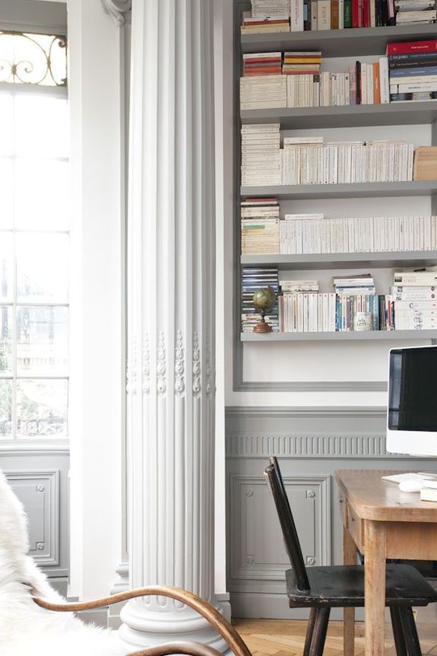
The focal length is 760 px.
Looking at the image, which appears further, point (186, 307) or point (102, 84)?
point (102, 84)

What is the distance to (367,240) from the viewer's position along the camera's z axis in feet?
11.4

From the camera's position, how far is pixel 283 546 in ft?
11.2

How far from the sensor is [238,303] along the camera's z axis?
3562 millimetres

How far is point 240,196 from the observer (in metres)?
3.61

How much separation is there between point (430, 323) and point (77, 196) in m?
1.66

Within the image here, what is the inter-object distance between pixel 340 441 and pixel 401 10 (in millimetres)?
1976

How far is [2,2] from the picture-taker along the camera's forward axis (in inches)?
152

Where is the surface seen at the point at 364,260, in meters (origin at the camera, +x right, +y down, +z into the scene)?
(0.65, -0.30, 3.44)

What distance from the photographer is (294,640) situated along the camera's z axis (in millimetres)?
3143

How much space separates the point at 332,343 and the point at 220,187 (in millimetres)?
884

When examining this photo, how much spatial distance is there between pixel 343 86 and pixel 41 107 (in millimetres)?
1536

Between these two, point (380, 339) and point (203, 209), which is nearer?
point (203, 209)

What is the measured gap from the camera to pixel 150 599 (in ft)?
8.04

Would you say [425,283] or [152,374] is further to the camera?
[425,283]

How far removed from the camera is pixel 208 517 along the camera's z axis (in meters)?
2.53

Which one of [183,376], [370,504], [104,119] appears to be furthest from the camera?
[104,119]

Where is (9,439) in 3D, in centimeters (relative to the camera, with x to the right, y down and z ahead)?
(-103, 55, 370)

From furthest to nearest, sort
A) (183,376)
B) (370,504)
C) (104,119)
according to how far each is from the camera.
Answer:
(104,119) → (183,376) → (370,504)

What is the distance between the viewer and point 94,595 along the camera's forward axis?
3.21m

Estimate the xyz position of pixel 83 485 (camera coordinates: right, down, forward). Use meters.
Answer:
(-0.58, 0.68, 3.23)

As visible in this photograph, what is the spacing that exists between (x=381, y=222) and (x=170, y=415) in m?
1.54

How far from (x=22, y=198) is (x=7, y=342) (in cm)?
74
